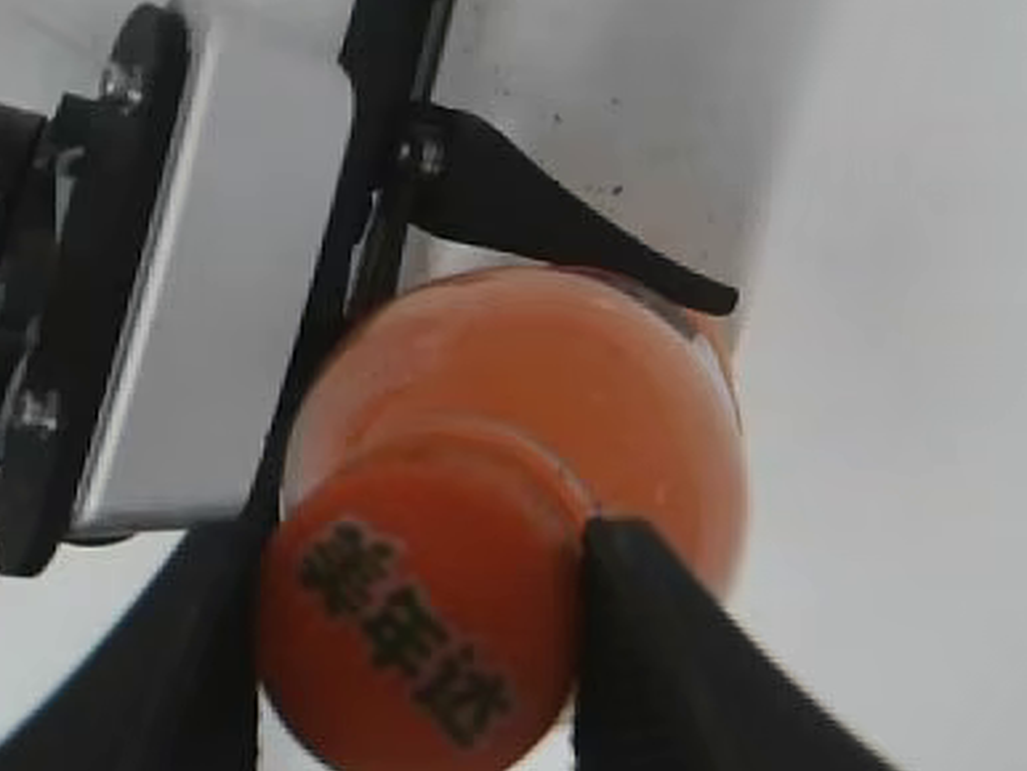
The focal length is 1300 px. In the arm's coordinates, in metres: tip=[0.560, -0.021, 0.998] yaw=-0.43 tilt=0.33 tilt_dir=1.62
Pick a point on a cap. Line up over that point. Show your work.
Cap: at (419, 639)
Where the gripper would land: (424, 620)
Error right in the picture ~ 0.001 m
Error up in the picture ~ 0.003 m
Picture right, in the arm's axes = (cos(yaw), sin(yaw)) = (cos(-0.43), sin(-0.43)) = (0.909, -0.417)
Picture up, in the arm's axes = (-sin(yaw), cos(yaw)) = (0.417, 0.909)
Move = error right * picture right + error up * picture up = 0.001 * (0.909, -0.417) + 0.003 * (0.417, 0.909) = (0.002, 0.002) m
Goal = tip + move = (0.560, -0.021) + (0.002, 0.002) = (0.562, -0.019) m
Distance to move = sqrt(0.002**2 + 0.002**2) = 0.003 m
Already lined up (within 0.02 m)? 0.003 < 0.02, so yes
